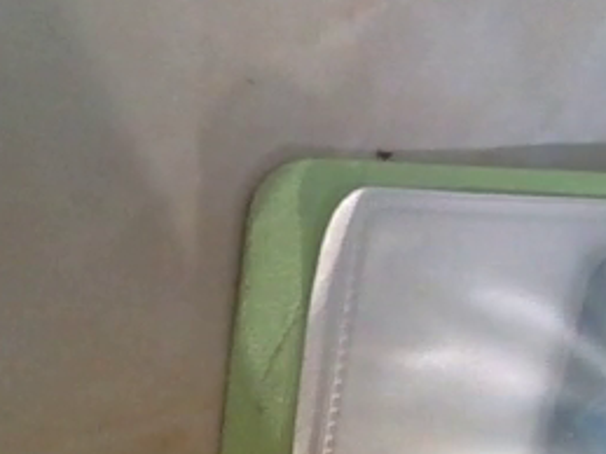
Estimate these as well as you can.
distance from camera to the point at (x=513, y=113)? ~9.0 cm
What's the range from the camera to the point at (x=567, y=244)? ~9.2 cm
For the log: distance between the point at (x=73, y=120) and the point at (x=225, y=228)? ~1.6 cm
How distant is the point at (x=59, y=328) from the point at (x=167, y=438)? ~1.5 cm
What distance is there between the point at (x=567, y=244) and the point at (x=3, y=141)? ~5.5 cm
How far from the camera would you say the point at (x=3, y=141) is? ~6.7 cm
